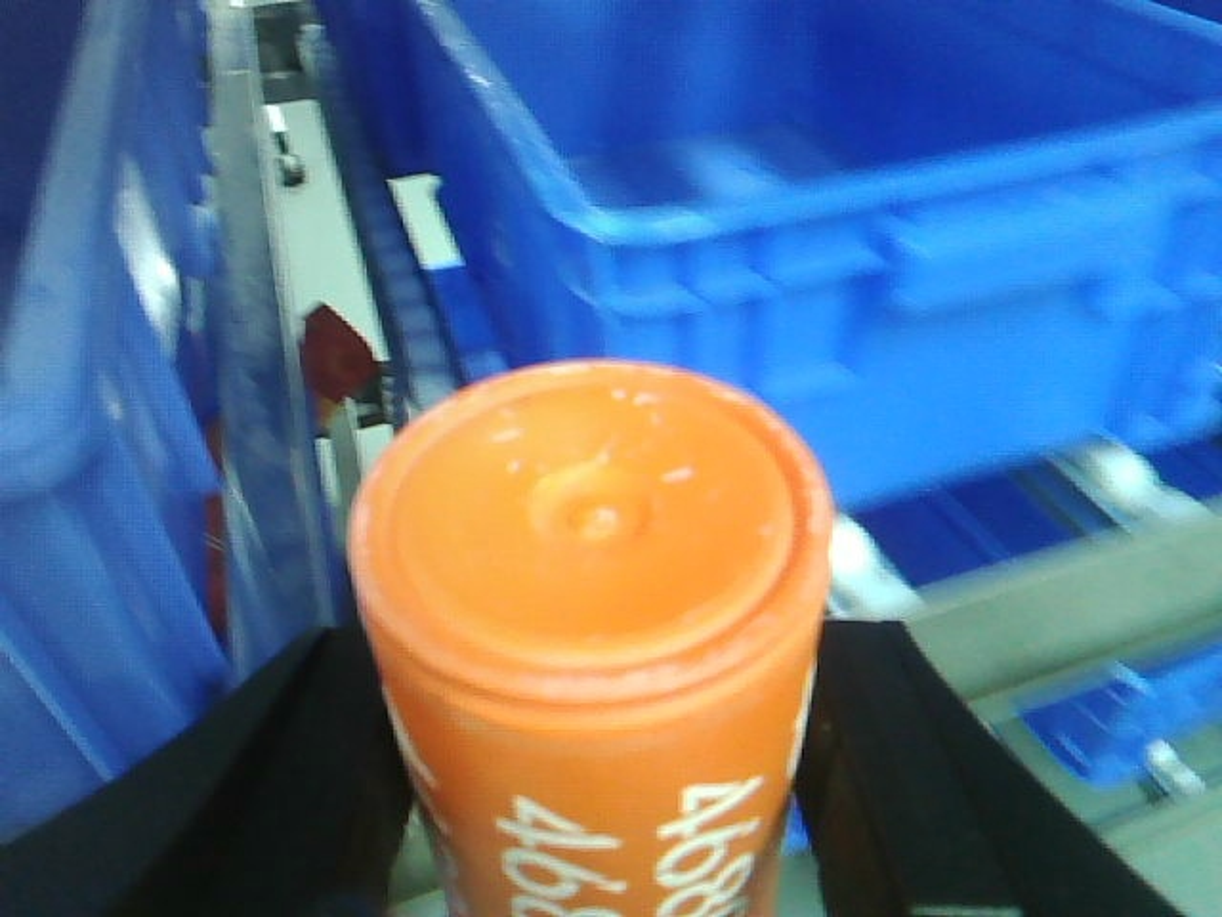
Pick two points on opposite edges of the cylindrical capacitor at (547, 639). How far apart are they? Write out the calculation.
Real size ≈ 4.1 cm
Edge pixels: (369, 639), (820, 639)
Apparent size = 820 - 369 = 451 px
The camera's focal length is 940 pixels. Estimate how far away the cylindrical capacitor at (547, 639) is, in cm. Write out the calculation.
Distance from the camera = focal length × real size / apparent size = 940 × 4.1 / 451 = 8.5 cm
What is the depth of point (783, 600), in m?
0.08
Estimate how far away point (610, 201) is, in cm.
66.6
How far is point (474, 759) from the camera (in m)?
0.08
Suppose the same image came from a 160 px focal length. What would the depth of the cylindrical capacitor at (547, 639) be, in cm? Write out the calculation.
Distance from the camera = focal length × real size / apparent size = 160 × 4.1 / 451 = 1.5 cm
